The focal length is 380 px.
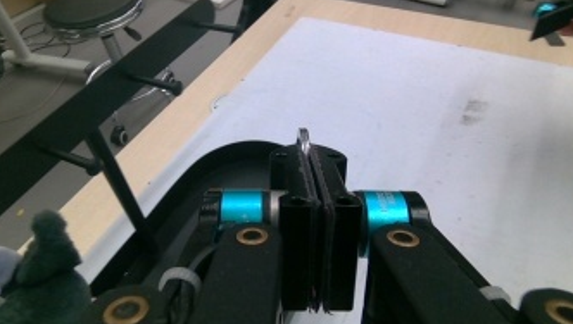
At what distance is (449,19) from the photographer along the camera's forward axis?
0.635m

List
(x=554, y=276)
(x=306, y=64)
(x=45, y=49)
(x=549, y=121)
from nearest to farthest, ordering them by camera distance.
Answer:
1. (x=554, y=276)
2. (x=549, y=121)
3. (x=306, y=64)
4. (x=45, y=49)

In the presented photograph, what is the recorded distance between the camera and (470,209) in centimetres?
36.9

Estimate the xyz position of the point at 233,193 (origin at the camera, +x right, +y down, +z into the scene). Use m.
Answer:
(-0.013, 0.008, 0.091)

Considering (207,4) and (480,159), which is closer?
(207,4)

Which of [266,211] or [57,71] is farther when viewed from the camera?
[57,71]

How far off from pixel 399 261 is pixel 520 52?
607mm

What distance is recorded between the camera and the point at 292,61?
1.793ft

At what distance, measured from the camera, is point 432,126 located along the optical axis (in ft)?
1.465

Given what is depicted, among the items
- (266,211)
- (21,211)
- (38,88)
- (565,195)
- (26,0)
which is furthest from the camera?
(26,0)

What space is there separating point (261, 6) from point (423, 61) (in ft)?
3.376

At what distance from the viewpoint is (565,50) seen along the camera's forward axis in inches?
21.49

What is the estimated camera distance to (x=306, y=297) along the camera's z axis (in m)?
0.086

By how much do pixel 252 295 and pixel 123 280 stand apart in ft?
1.011

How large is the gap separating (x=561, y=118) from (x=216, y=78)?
0.443 metres

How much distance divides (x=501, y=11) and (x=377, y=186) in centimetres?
192.3

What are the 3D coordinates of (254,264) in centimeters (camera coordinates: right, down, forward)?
(-0.5, 1.7, 6.3)

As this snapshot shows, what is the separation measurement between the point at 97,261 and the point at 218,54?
4.961ft

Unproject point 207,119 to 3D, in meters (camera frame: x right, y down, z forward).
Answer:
(-0.099, -0.053, 0.467)

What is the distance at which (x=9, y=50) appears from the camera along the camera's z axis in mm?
1695

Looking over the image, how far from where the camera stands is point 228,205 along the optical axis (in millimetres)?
87

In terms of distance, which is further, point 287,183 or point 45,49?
point 45,49

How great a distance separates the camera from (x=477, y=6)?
1.917 m
